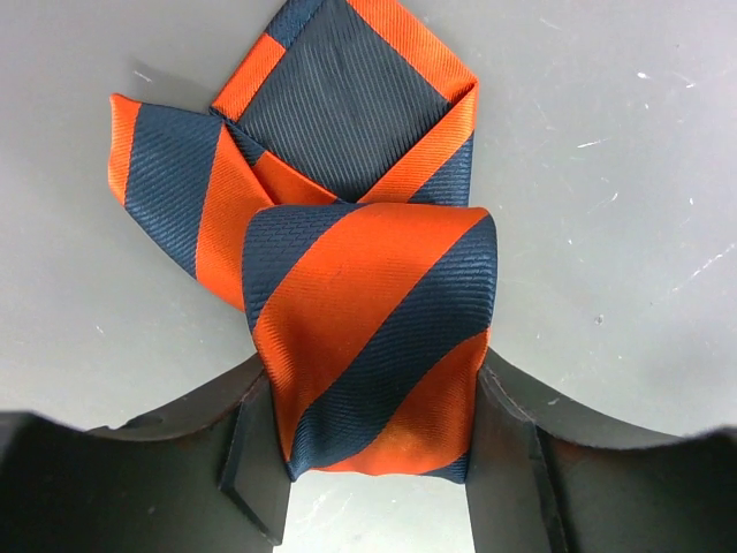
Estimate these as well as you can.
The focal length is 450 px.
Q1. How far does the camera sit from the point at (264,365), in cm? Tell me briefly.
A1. About 10.5 cm from the camera.

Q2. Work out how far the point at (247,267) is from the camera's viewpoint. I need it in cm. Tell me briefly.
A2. The point at (247,267) sits about 10.8 cm away.

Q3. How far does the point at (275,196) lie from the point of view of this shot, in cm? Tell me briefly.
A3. 13.1 cm, roughly.

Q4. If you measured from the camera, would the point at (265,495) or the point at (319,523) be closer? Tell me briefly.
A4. I'd say the point at (265,495).

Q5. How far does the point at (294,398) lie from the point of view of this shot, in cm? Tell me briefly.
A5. I'd say 11.2 cm.

